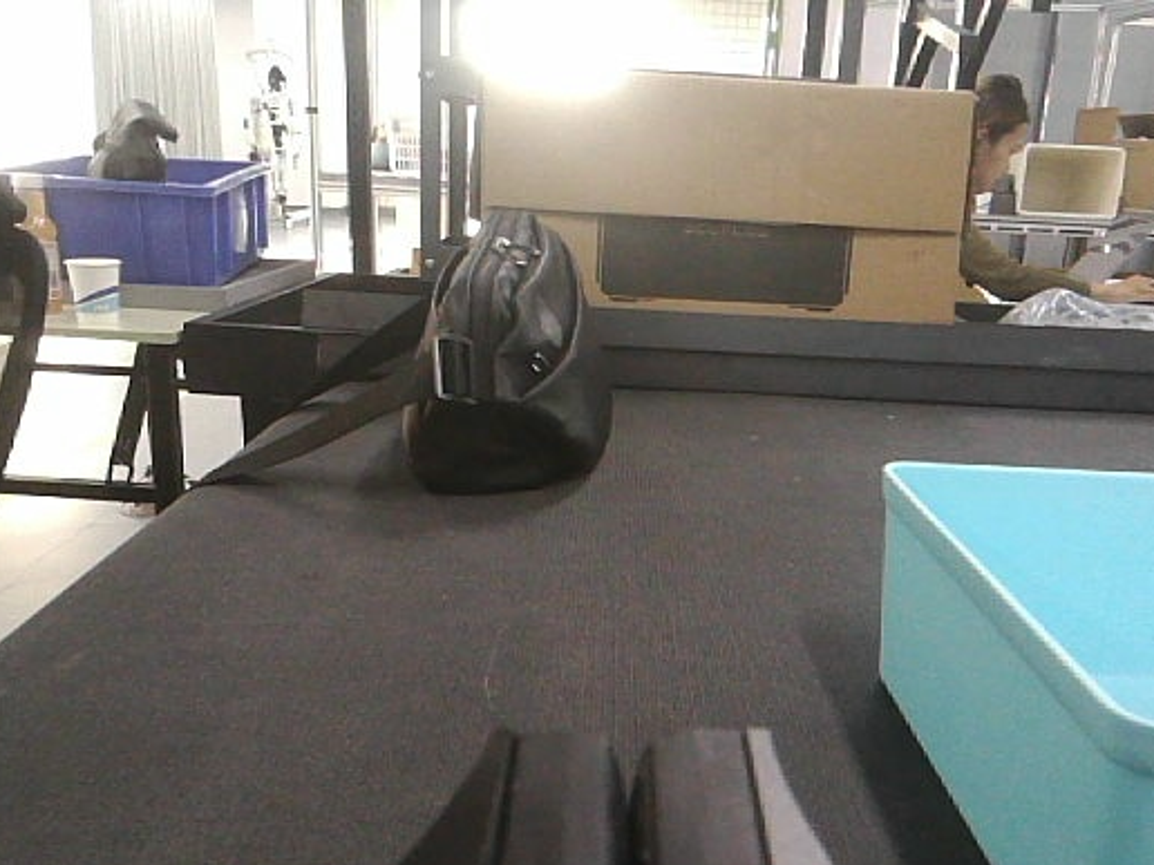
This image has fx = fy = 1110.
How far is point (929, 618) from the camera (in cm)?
42.4
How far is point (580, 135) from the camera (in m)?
1.052
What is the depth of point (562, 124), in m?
1.049
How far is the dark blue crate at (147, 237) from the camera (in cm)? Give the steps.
True size ≈ 14.8 cm
Opposite edges: (147, 285), (149, 184)
Apparent size = sqrt((149 - 147)^2 + (285 - 184)^2) = 101 px
Distance = focal length * true size / apparent size = 1110 * 14.8 / 101 = 162.7 cm
